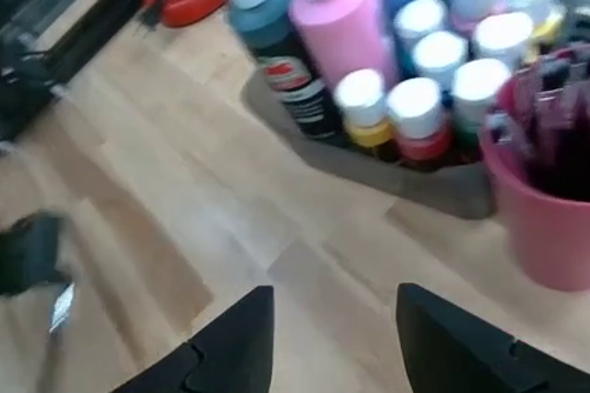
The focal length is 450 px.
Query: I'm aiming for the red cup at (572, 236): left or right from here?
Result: right
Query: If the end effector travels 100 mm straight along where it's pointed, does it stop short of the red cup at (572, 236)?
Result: no
